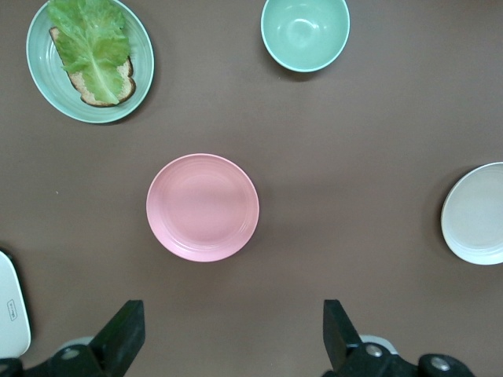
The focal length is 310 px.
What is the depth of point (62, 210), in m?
0.56
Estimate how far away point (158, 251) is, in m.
0.58
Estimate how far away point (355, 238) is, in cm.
58.2
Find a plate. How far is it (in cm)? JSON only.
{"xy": [201, 198], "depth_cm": 55.8}
